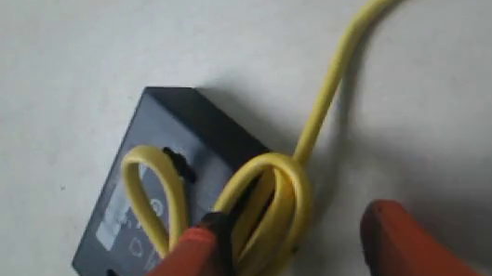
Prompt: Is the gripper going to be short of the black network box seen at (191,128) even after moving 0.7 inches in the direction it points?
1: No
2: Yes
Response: 2: Yes

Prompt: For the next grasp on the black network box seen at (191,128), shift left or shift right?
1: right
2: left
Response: 2: left

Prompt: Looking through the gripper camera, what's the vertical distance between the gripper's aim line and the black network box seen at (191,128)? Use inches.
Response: up: 0.8 inches

